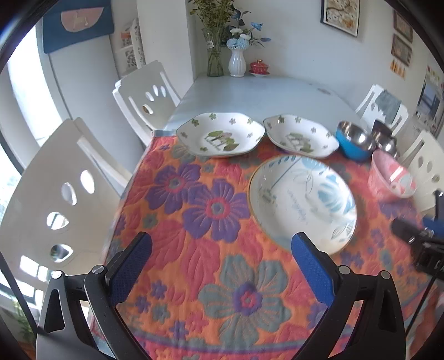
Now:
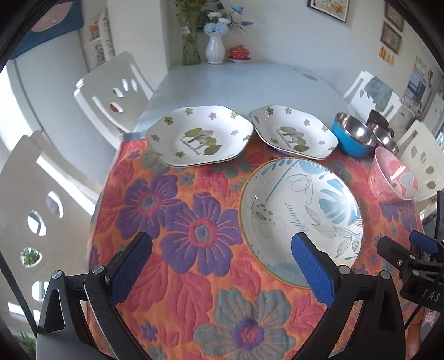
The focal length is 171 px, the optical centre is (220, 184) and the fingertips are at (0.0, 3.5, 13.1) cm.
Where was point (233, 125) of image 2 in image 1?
[249, 129]
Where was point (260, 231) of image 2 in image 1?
[265, 210]
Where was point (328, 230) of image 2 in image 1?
[324, 216]
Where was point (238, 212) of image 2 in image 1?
[247, 194]
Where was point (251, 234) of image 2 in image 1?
[257, 212]
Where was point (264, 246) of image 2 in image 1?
[267, 221]
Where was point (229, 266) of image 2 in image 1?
[237, 235]
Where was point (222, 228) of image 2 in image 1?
[234, 205]
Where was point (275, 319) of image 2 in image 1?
[273, 287]
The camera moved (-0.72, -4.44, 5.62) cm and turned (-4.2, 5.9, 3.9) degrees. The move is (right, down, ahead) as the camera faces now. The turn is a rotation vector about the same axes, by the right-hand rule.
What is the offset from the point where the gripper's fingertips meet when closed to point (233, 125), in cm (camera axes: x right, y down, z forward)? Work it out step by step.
In image 1: (249, 129)
Lens distortion: small
Corrected for the turn = (249, 129) rotated by (4.2, -5.9, -3.9) degrees = (227, 114)
Shift in y = 114 - 125 = -11 px
Pixels from centre = 114 - 184 = -70 px
Depth = (focal length * move down - pixels from centre * move ahead) / shift = (171 * (-4.44) - (-70) * 5.62) / (-11) = (-759.24 - (-393.4)) / (-11) = -365.84 / (-11) = 33.3 cm
Right of the camera ≈ 2.8 cm
Down from the camera ≈ -12.0 cm
Offset = (right, down, depth) - fingertips = (2.8, -12.0, 33.3) - (0.0, 3.5, 13.1) = (2.8, -15.5, 20.2) cm
Between the fingers? no
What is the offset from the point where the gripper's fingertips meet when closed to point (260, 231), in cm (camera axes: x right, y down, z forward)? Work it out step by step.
In image 1: (265, 210)
Lens distortion: small
Corrected for the turn = (265, 210) rotated by (4.2, -5.9, -3.9) degrees = (248, 194)
Shift in y = 194 - 231 = -37 px
Pixels from centre = 194 - 184 = 10 px
Depth = (focal length * move down - pixels from centre * move ahead) / shift = (171 * (-4.44) - 10 * 5.62) / (-37) = (-759.24 - 56.2) / (-37) = -815.44 / (-37) = 22.0 cm
Right of the camera ≈ 5.5 cm
Down from the camera ≈ 6.4 cm
Offset = (right, down, depth) - fingertips = (5.5, 6.4, 22.0) - (0.0, 3.5, 13.1) = (5.5, 2.9, 8.9) cm
Between the fingers? no
